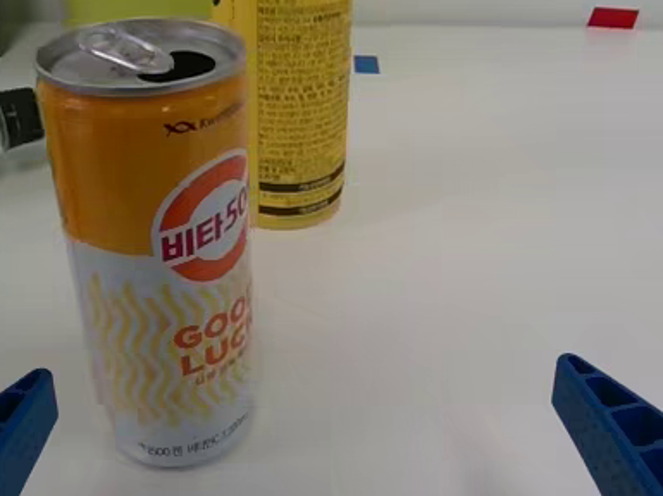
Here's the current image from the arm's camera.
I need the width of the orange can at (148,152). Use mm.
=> Best guess: 47 mm.
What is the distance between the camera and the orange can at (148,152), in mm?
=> The depth is 155 mm.
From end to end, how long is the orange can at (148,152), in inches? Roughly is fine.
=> It's 5 in long.
